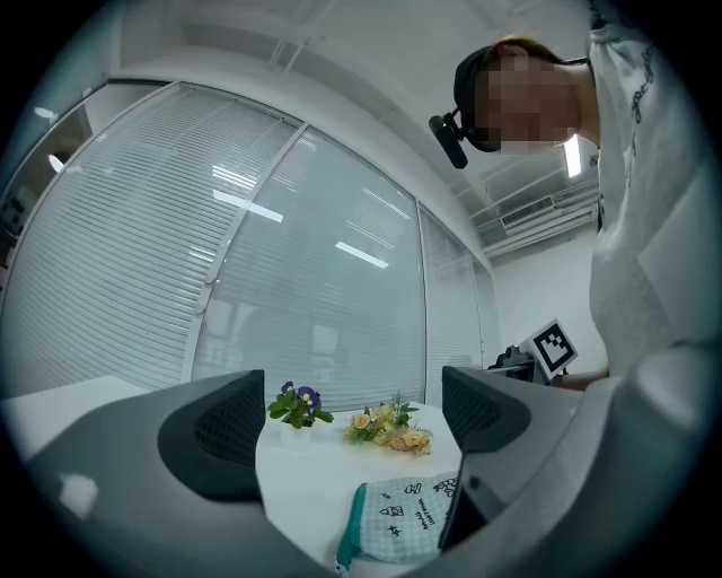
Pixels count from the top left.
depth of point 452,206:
205.5 cm
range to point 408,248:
110.3 cm
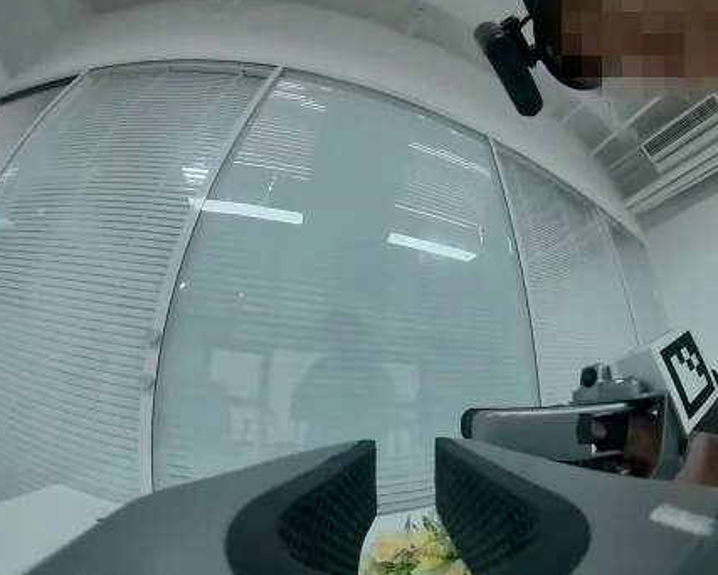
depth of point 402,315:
66.3 cm
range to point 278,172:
74.9 cm
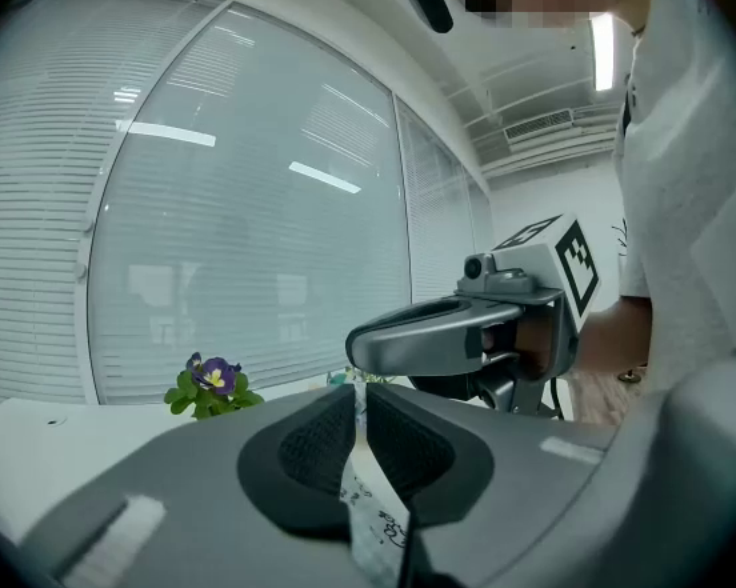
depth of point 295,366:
54.3 cm
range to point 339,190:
66.0 cm
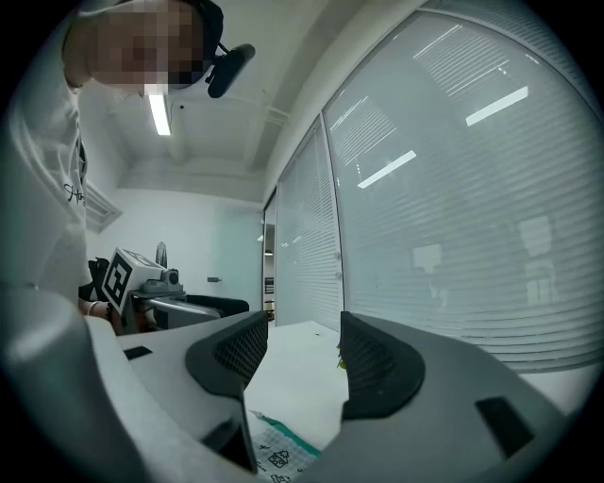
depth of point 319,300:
79.4 cm
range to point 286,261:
132.2 cm
